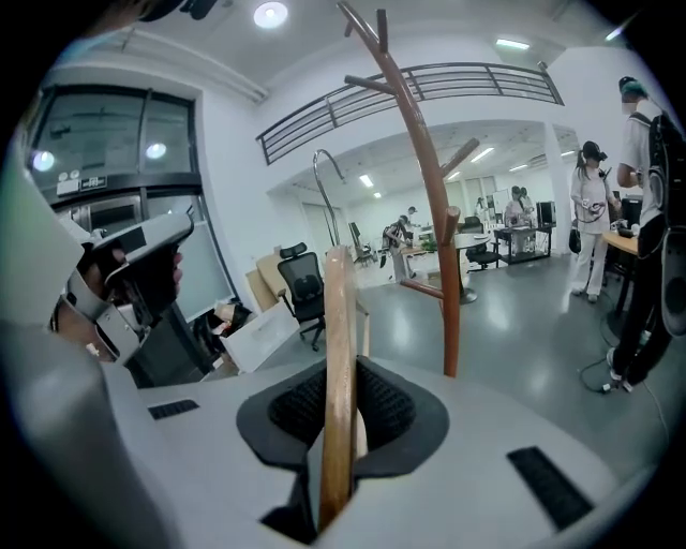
If I'm looking through this camera, how far away is pixel (268, 286) (metres)?
Answer: 2.77 m or so.
Is pixel (202, 203) or is pixel (473, 268) the farther one from the camera?
Answer: Pixel (473, 268) is the farther one.
How far is pixel (276, 347) from where the picture was taken (metres)?
Answer: About 2.10 m from the camera.
What's the depth of pixel (221, 192) in this frame (metres)?
Answer: It's 2.15 m away.
What is the direct line distance between pixel (202, 203) and pixel (221, 192) (metres)?
Answer: Looks like 0.44 m.
